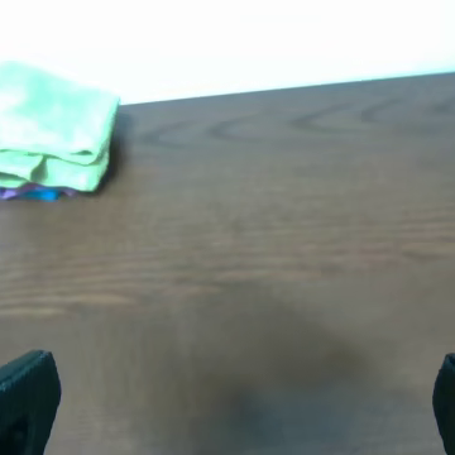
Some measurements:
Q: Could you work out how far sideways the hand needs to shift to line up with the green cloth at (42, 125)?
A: left 7.9 inches
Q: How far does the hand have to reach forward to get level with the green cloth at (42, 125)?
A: 13.5 inches
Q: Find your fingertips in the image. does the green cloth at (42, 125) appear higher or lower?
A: higher
